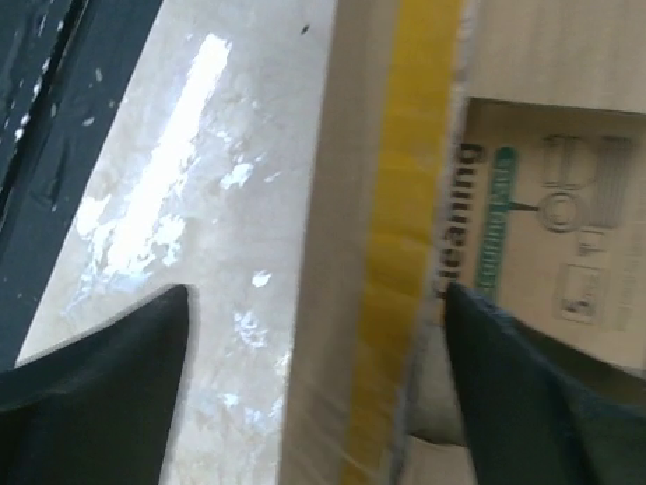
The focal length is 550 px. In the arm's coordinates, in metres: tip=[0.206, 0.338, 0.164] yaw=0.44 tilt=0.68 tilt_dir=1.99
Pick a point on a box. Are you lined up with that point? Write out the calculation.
Box: at (615, 0)
Spot straight below the gripper: (316, 294)
Gap right in the picture ~ 0.075 m
Gap up in the picture ~ 0.076 m
Picture right, in the arm's axes = (cos(yaw), sin(yaw)) = (cos(0.44), sin(0.44)) = (0.905, 0.426)
Picture up, in the arm's axes = (-sin(yaw), cos(yaw)) = (-0.426, 0.905)
Move = gap right * picture right + gap up * picture up = 0.075 * (0.905, 0.426) + 0.076 * (-0.426, 0.905) = (0.035, 0.101) m
New position = tip + move = (0.206, 0.338) + (0.035, 0.101) = (0.241, 0.439) m
Distance to move = sqrt(0.035**2 + 0.101**2) = 0.107 m
Lined up (within 0.02 m)? 0.107 >= 0.02, so no
